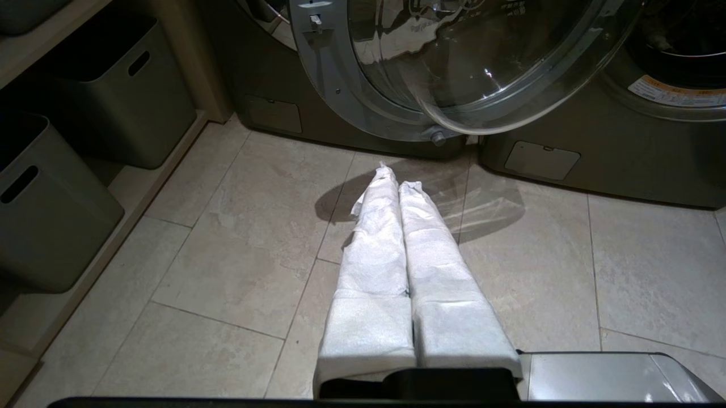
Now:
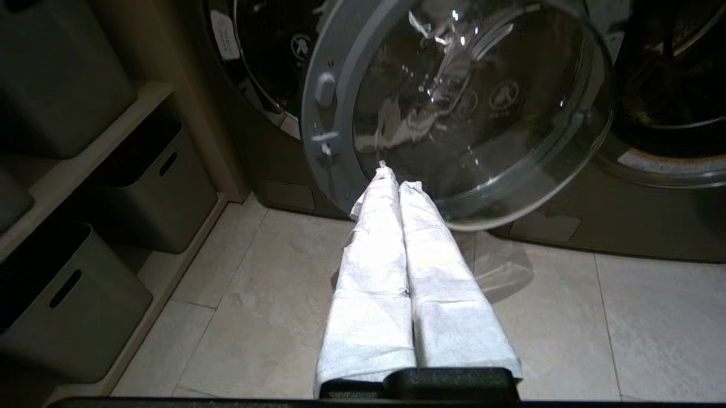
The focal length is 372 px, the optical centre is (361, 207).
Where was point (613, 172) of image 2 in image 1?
[622, 100]
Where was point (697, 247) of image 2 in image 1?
[693, 191]
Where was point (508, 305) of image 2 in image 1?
[496, 238]
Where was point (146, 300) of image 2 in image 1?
[116, 214]
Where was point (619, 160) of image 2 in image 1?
[630, 88]
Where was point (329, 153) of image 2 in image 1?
[319, 23]
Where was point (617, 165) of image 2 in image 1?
[627, 93]
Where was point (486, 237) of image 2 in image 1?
[479, 171]
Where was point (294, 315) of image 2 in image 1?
[274, 238]
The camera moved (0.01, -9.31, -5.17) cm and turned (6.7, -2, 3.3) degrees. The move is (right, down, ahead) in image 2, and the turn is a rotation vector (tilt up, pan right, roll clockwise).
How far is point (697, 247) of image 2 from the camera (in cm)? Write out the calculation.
In image 1: (693, 191)
Lens distortion: too large to triangulate
Depth ≈ 98.8 cm
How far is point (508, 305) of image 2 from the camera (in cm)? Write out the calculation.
In image 1: (496, 238)
Lens distortion: small
With the camera's turn undone = (496, 238) rotated by (-6.7, 2, -3.3) degrees = (516, 275)
Shift in y = 275 − 305 = -30 px
Pixels from centre = 275 − 207 = 68 px
Depth = (focal length × move down − pixels from centre × move ahead) ÷ shift = (372 × (-9.31) − 68 × (-5.17)) ÷ (-30) = (-3463.32 − (-351.56)) ÷ (-30) = -3111.76 ÷ (-30) = 103.7 cm
